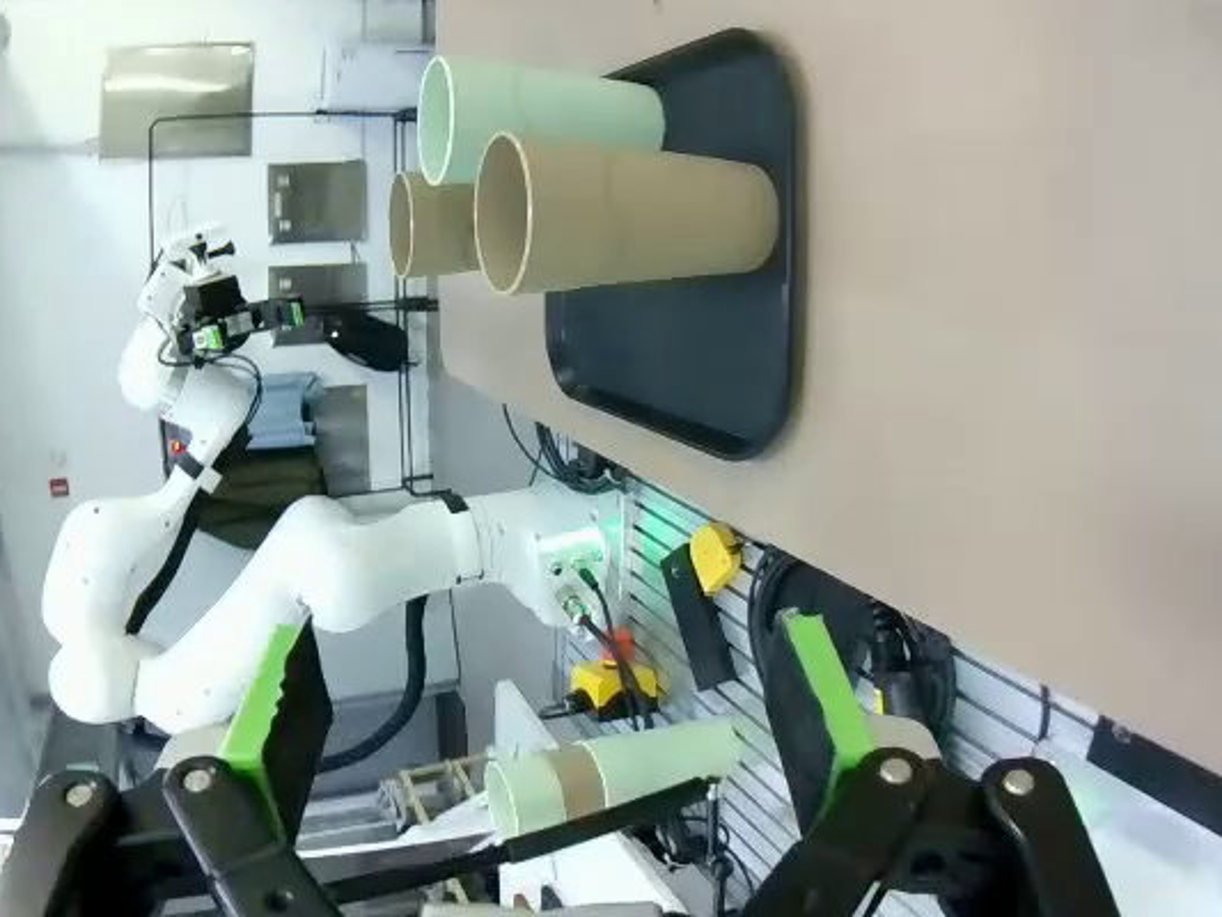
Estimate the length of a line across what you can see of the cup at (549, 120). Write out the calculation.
Physical size ≈ 17.3 cm
Edge pixels: (418, 120), (663, 120)
Apparent size = 663 − 418 = 245 px
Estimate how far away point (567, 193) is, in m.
0.394
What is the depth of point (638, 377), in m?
0.629
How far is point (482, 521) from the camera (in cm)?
98.4
